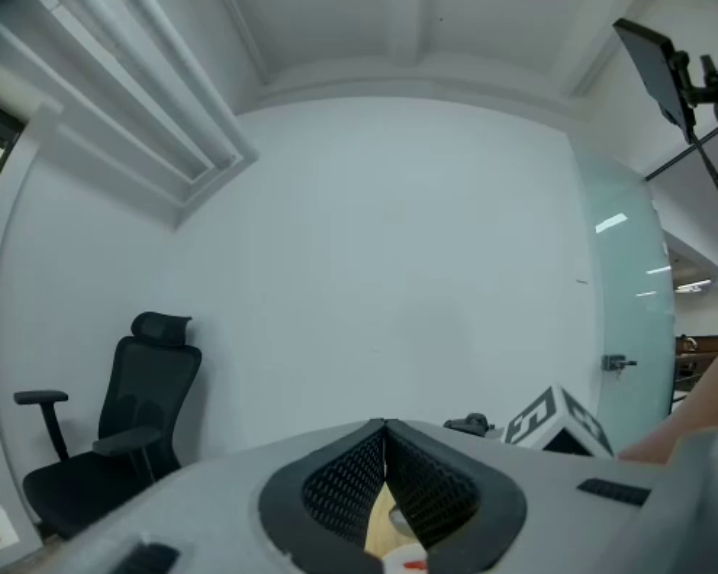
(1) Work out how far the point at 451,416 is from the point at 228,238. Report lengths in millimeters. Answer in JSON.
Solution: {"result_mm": 1440}
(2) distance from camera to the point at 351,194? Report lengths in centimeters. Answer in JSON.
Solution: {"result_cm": 108}
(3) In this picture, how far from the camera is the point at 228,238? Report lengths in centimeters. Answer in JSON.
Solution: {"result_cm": 114}
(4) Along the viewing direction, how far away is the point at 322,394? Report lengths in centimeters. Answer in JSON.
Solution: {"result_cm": 90}
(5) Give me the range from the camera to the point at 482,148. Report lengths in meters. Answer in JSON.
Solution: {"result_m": 1.06}
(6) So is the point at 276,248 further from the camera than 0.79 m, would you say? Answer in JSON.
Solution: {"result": true}
